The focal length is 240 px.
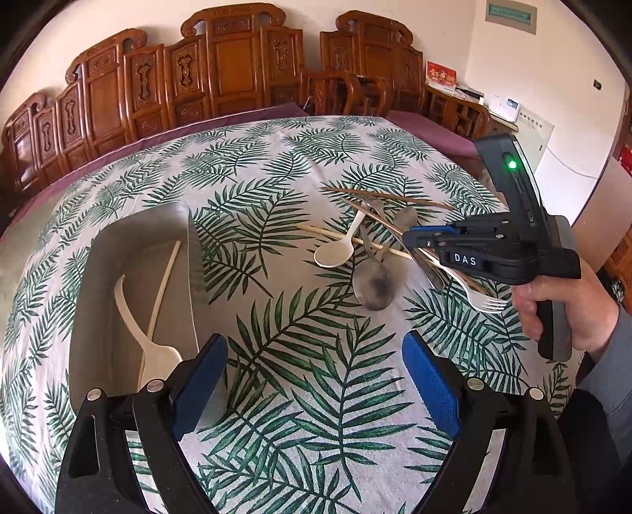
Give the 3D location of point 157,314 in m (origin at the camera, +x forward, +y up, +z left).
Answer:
(0.191, -0.043, 0.149)

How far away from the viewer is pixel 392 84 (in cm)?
109.9

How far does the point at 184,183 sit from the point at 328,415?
0.378 m

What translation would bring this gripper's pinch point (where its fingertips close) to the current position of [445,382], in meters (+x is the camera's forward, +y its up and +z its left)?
(-0.058, -0.007, -0.048)

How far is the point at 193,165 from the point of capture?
378mm

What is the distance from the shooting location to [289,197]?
0.311 metres

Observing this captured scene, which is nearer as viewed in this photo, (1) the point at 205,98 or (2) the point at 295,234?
(2) the point at 295,234

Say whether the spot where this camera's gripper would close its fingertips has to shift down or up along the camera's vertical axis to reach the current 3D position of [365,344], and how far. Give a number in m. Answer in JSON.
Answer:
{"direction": "down", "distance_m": 0.028}

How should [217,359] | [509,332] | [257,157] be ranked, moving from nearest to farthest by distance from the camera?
[217,359]
[509,332]
[257,157]

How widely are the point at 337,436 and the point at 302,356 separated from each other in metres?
0.070

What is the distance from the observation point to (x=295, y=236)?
268mm

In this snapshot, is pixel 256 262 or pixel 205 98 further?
pixel 205 98

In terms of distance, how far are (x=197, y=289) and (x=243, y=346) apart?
0.059 metres

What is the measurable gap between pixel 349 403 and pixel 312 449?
4.5cm

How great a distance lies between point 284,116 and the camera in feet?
2.932

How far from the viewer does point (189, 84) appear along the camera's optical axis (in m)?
0.793

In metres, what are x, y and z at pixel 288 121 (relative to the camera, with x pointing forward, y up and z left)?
(0.546, 0.384, 0.069)

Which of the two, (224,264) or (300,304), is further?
(224,264)

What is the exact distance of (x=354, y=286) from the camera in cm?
21.6

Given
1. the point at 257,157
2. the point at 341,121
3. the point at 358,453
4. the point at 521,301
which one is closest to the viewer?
the point at 358,453

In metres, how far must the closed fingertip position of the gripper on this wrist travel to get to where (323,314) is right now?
0.079

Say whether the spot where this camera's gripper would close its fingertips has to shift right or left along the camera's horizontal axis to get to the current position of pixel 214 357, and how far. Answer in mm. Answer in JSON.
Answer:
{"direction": "left", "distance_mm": 45}

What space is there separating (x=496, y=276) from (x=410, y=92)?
1585 millimetres

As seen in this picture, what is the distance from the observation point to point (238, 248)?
25.2 cm

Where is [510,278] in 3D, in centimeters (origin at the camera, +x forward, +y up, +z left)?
(12.7, -0.6, -13.5)

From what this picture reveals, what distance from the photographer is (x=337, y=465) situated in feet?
0.422

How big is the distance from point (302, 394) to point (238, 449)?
0.066 meters
